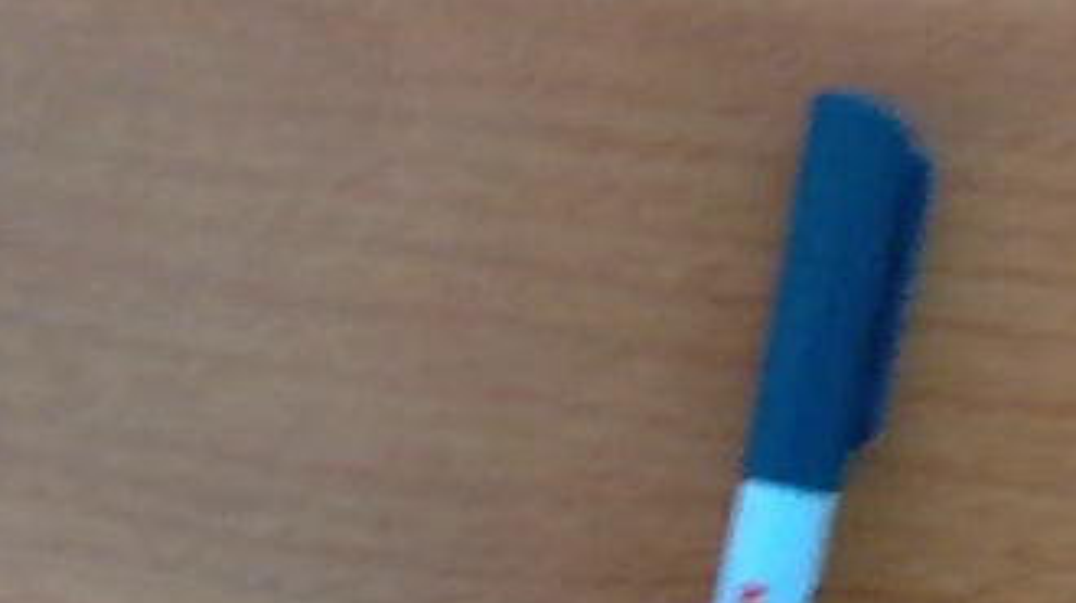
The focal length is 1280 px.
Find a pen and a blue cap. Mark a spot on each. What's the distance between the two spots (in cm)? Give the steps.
Pen: at (797, 519), depth ~ 13.4 cm
Blue cap: at (859, 278), depth ~ 13.3 cm
Difference across the image ~ 2.6 cm
Depth difference = 13.4 - 13.3 = 0.1 cm
Straight-line distance = sqrt(difference across the image**2 + depth difference**2) = sqrt(2.6**2 + 0.1**2) = 2.6 cm
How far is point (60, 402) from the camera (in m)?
0.159
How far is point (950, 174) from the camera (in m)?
0.141
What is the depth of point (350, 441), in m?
0.153
